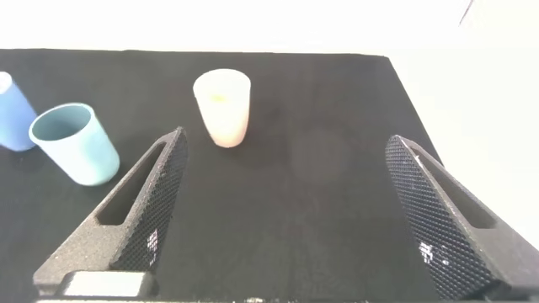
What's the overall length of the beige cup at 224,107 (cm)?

11.9 centimetres.

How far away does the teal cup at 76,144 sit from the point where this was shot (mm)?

331 millimetres.

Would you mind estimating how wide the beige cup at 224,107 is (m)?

0.072 metres.

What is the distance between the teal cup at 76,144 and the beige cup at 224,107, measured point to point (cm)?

18.7 centimetres.

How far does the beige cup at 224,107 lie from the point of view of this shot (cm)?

37.1 centimetres.

